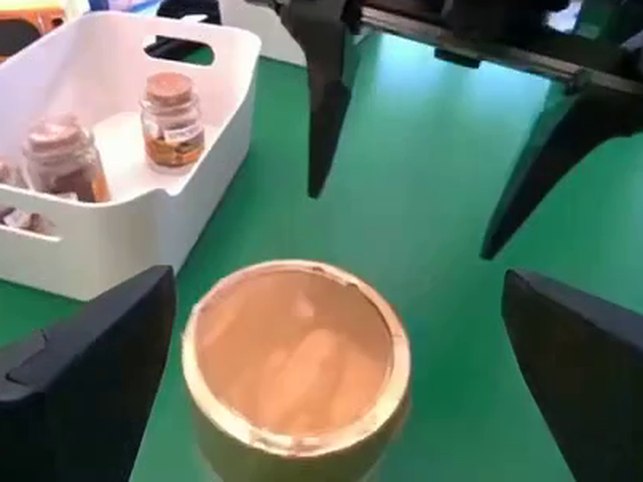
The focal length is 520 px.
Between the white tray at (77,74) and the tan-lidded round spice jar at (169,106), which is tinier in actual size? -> the tan-lidded round spice jar
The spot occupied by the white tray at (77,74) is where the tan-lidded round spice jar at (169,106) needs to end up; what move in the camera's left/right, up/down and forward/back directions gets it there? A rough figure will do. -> 8 cm to the left, then 3 cm up, then 4 cm forward
